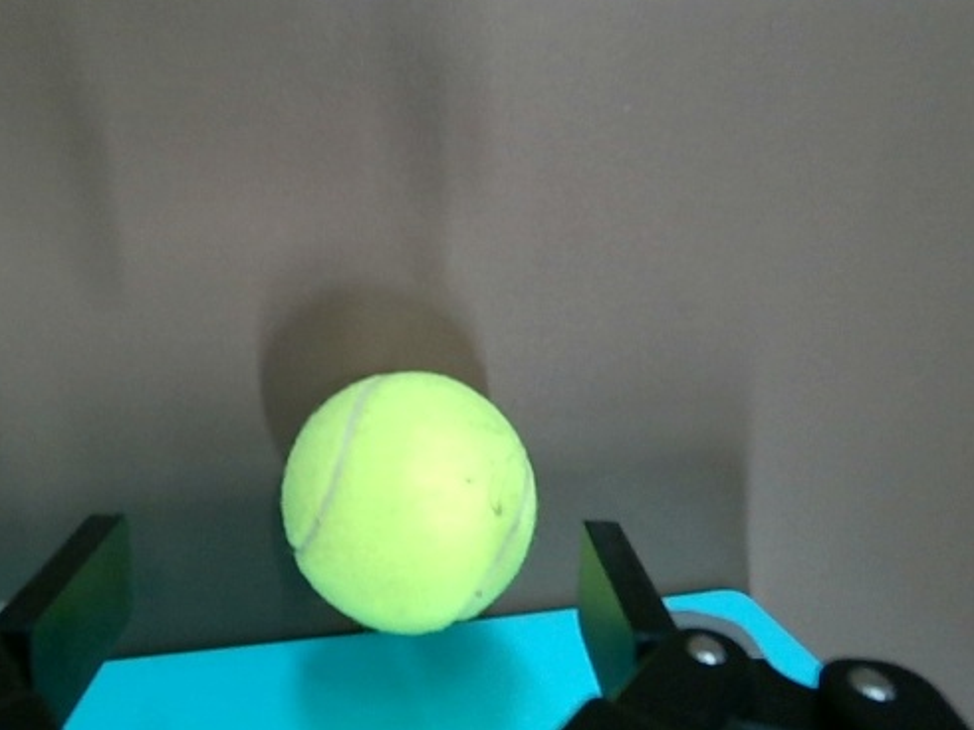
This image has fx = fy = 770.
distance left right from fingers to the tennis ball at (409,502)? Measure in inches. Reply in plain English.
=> 0.4 inches to the right, more or less.
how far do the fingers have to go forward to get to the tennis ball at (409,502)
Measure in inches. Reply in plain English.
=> 0.7 inches or so.
